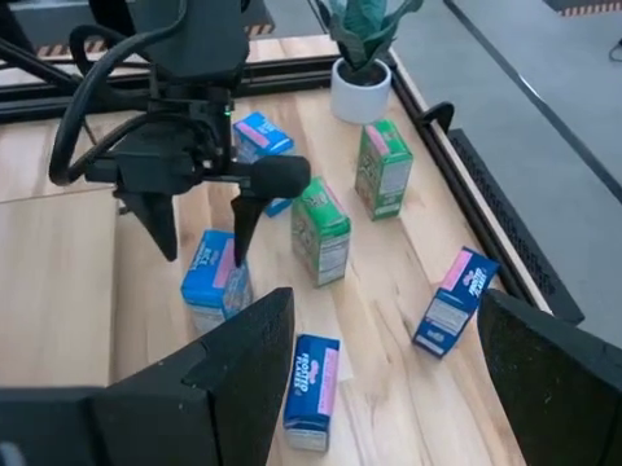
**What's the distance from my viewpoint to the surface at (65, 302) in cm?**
48.2 cm.

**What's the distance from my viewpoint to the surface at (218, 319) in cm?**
43.5 cm.

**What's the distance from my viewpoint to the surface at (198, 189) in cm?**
64.4 cm.

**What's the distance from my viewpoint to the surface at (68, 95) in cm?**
74.6 cm.

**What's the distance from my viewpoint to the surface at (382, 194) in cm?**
56.3 cm.

